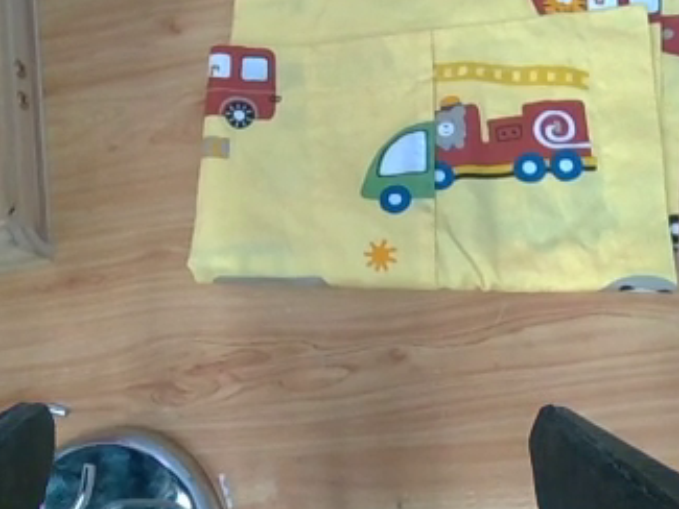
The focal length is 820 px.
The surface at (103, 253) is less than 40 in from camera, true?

yes

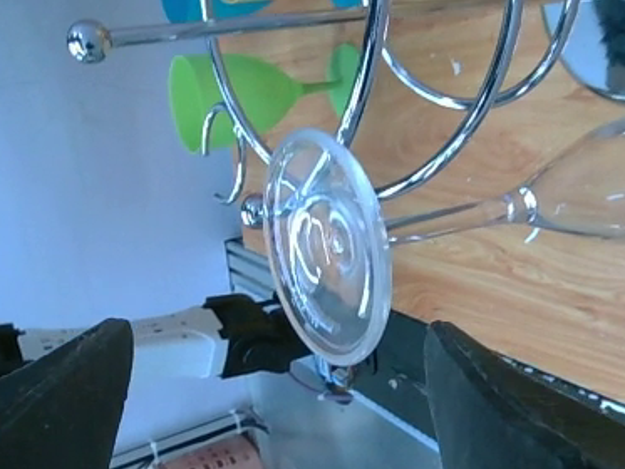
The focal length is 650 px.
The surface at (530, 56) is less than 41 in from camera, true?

yes

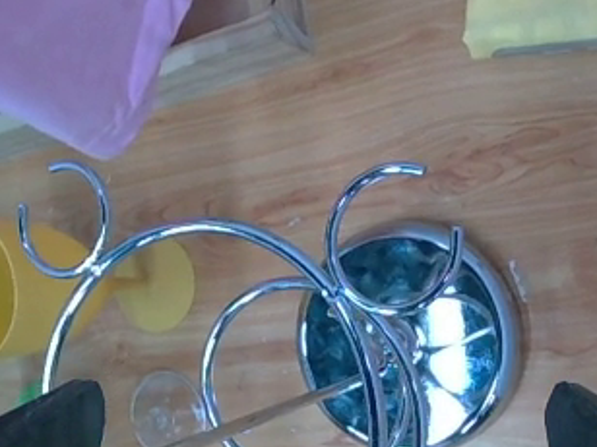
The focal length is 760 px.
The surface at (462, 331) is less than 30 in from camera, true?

yes

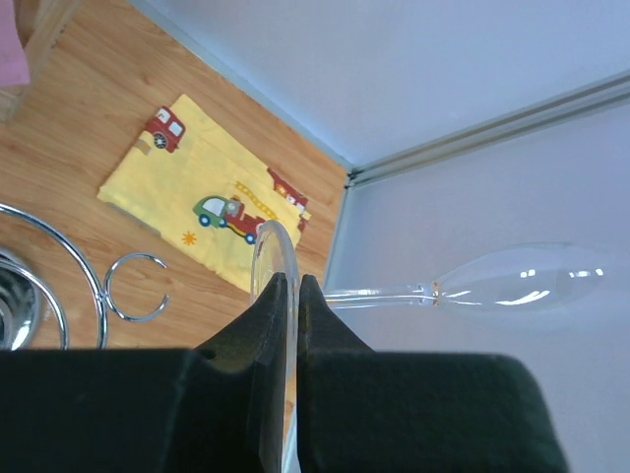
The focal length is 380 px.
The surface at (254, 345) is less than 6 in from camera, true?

yes

